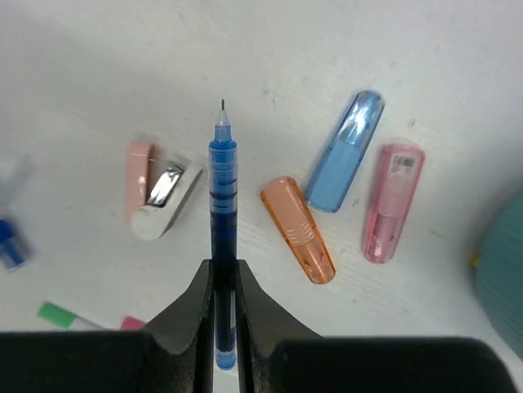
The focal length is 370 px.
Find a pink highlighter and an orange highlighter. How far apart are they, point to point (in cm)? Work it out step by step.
Pink highlighter: pixel (390, 215), depth ≈ 25.5 cm
Orange highlighter: pixel (298, 228), depth ≈ 26.3 cm
Gap across the image ≈ 6.3 cm
Depth gap = 26.3 - 25.5 = 0.8 cm
Distance = √(gap across the image² + depth gap²) = √(6.3² + 0.8²) = 6.4 cm
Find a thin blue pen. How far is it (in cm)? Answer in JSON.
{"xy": [223, 198], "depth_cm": 12.3}
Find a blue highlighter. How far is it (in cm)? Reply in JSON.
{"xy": [345, 149], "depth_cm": 24.7}
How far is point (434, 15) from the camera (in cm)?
23.2
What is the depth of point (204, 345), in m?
0.07
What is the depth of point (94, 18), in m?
0.26
